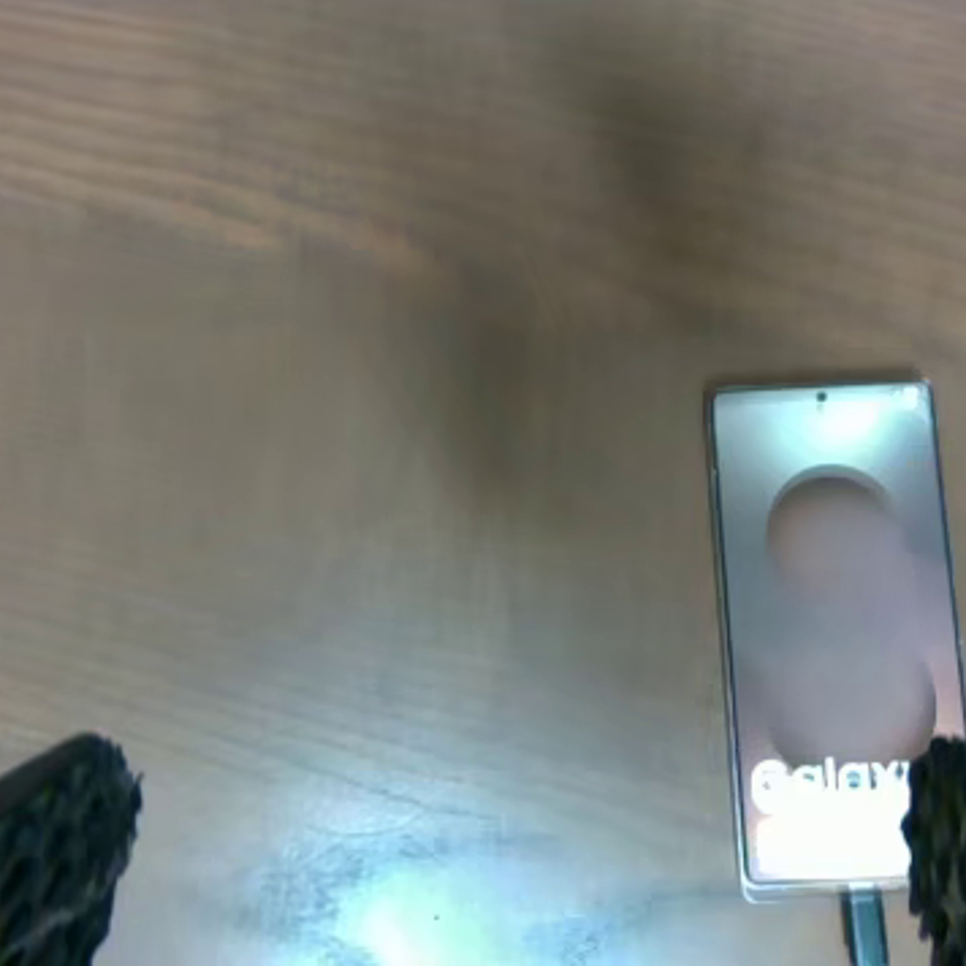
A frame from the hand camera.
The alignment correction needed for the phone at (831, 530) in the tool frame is 10.1 cm to the right and 7.2 cm down.
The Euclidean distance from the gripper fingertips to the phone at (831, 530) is 22.1 cm.
